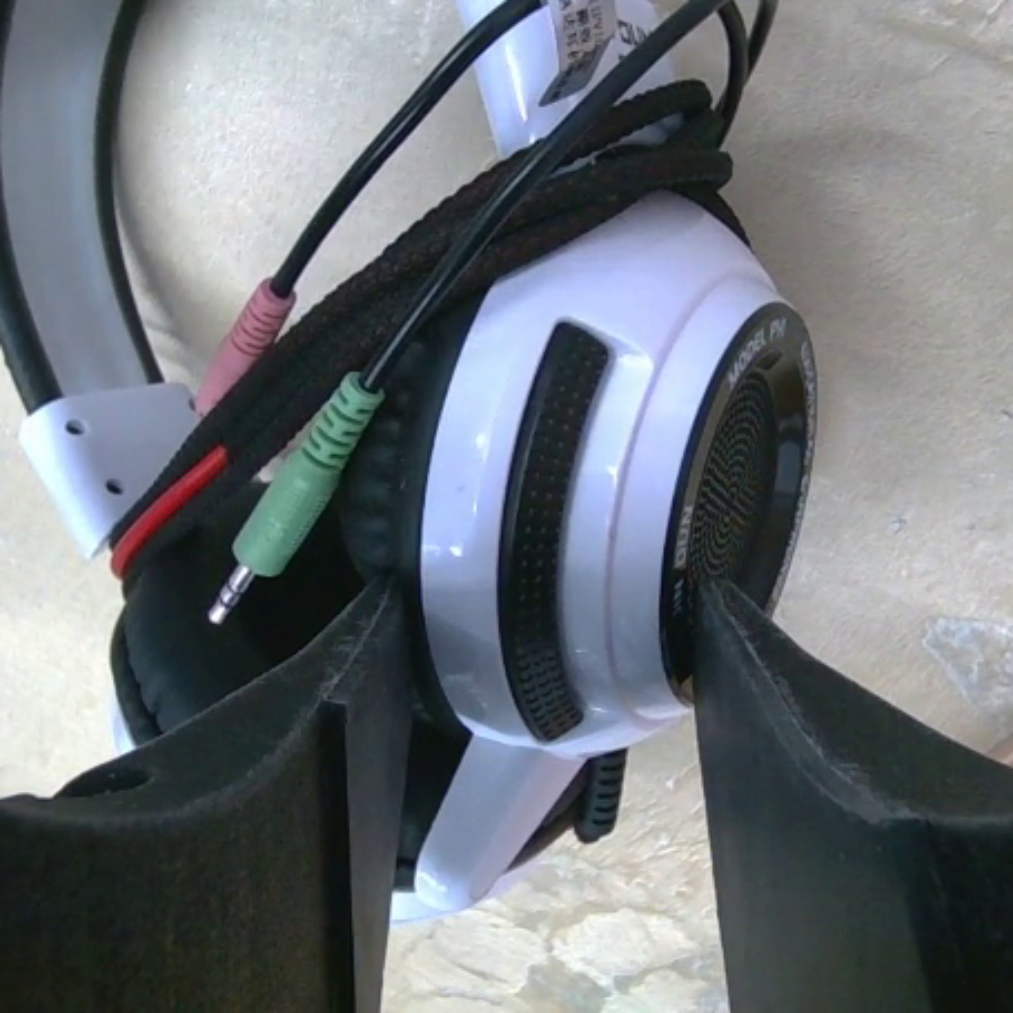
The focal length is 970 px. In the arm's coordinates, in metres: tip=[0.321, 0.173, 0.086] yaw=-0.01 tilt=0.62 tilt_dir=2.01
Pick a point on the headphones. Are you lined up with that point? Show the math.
Headphones: pixel (571, 428)
Going straight down, the gripper lands at: (555, 592)
Error right in the image ≈ 0.006 m
Error up in the image ≈ 0.030 m
Image right, in the arm's axes = (cos(yaw), sin(yaw)) = (cos(-0.01), sin(-0.01)) = (1.000, -0.010)
Image up, in the arm's axes = (-sin(yaw), cos(yaw)) = (0.010, 1.000)
Move = error right × image right + error up × image up = 0.006 × (1.000, -0.010) + 0.030 × (0.010, 1.000) = (0.006, 0.030) m
Goal = tip + move = (0.321, 0.173) + (0.006, 0.030) = (0.327, 0.203) m
Distance to move = √(0.006² + 0.030²) = 0.031 m
Lined up (within 0.02 m)? 0.031 ≥ 0.02, so no
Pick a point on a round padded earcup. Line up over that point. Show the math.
Round padded earcup: pixel (183, 662)
Going straight down, the gripper lands at: (555, 592)
Error right in the image ≈ -0.060 m
Error up in the image ≈ -0.016 m
Image right, in the arm's axes = (cos(yaw), sin(yaw)) = (cos(-0.01), sin(-0.01)) = (1.000, -0.010)
Image up, in the arm's axes = (-sin(yaw), cos(yaw)) = (0.010, 1.000)
Move = error right × image right + error up × image up = -0.060 × (1.000, -0.010) + (-0.016) × (0.010, 1.000) = (-0.060, -0.015) m
Goal = tip + move = (0.321, 0.173) + (-0.060, -0.015) = (0.261, 0.158) m
Distance to move = √((-0.060)² + (-0.015)²) = 0.062 m
Lined up to begin with (within 0.02 m)? 0.062 ≥ 0.02, so no
